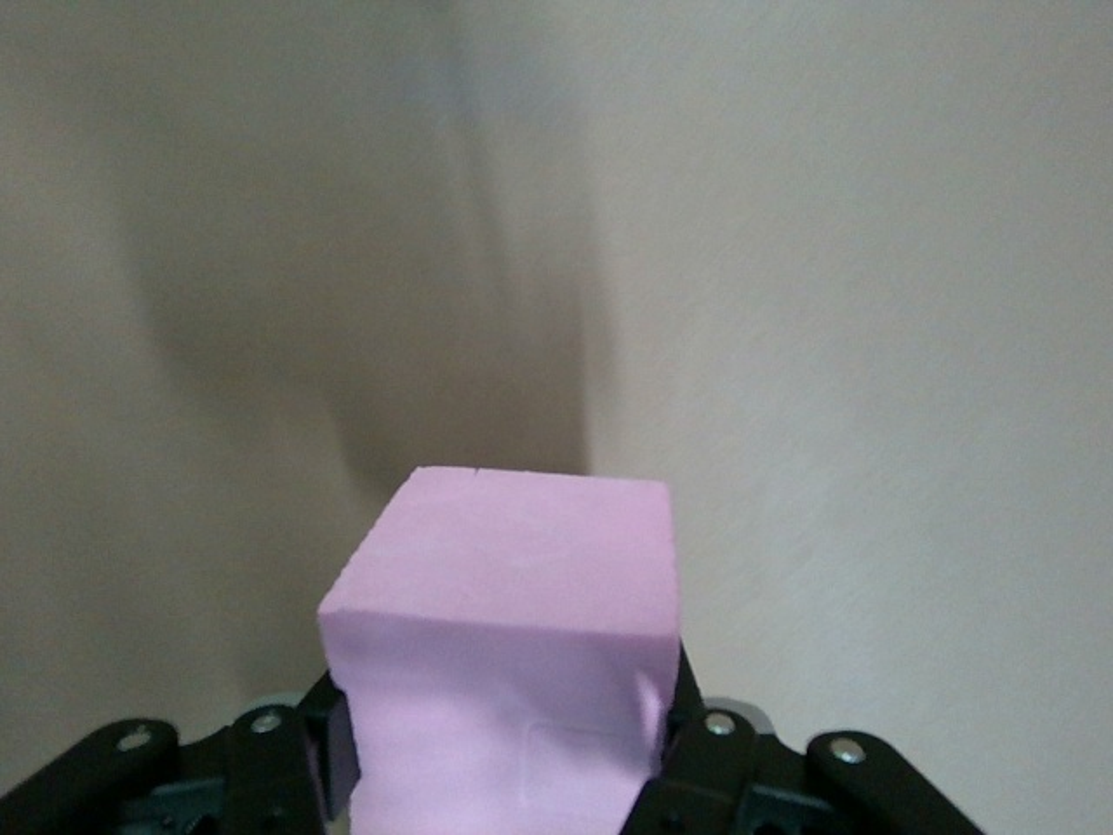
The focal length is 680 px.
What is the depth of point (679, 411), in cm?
22.4
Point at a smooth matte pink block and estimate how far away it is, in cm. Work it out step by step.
Position in the image: (499, 621)
Edge pixels: (326, 651), (677, 651)
Size in pixels = 677 − 326 = 351 px
True size ≈ 6.2 cm
Distance from the camera = focal length × true size ÷ size in pixels = 680 × 6.2 ÷ 351 = 12.0 cm
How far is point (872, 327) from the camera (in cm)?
21.3
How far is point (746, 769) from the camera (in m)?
0.104
